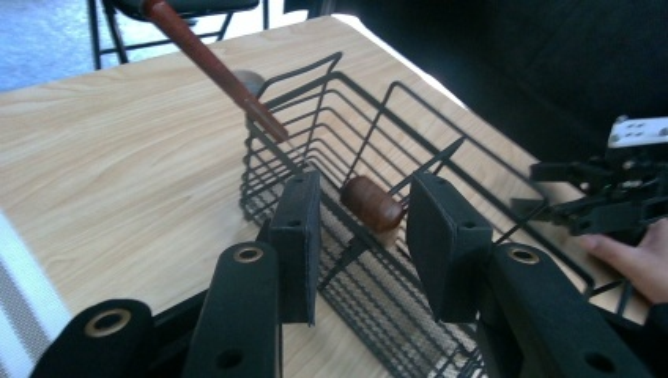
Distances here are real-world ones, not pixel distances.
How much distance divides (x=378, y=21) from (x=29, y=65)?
50.29 inches

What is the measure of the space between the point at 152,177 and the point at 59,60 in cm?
124.2

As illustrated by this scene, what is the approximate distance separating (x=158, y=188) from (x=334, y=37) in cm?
36.2

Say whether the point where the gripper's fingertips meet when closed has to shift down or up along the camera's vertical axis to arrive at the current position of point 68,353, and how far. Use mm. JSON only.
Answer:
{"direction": "down", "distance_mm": 16}

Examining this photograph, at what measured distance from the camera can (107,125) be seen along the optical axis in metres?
0.319

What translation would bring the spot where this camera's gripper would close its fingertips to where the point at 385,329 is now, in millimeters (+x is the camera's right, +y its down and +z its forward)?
(30, 102, 153)

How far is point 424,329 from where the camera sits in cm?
27.5

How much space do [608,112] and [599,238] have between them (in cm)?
91.7

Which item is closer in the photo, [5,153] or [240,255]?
[240,255]

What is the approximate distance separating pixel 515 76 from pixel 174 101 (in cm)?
116.4

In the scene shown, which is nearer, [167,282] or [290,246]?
[290,246]

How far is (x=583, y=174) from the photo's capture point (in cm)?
38.4

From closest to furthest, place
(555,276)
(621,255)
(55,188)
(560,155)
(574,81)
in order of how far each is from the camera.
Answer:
(555,276), (55,188), (621,255), (574,81), (560,155)

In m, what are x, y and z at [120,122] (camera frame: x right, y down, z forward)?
(-0.204, -0.064, 0.324)

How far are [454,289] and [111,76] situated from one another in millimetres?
408

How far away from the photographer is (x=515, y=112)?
1.212 metres

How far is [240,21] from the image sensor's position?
4.570 ft

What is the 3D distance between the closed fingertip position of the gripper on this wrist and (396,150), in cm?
29.5

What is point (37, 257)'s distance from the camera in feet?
0.773

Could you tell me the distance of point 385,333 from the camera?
0.265 metres

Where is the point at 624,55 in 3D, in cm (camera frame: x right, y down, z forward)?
(80.2, -36.9, 93.8)

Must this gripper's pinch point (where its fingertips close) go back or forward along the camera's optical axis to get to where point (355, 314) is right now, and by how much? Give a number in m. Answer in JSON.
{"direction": "forward", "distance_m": 0.155}

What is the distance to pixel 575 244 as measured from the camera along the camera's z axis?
0.378 metres

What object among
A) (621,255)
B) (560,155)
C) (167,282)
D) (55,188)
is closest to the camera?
(167,282)

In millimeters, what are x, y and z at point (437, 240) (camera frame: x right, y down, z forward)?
(25, 13, 84)

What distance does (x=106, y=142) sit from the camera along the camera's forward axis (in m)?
0.307

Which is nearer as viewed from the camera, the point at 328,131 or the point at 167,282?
the point at 167,282
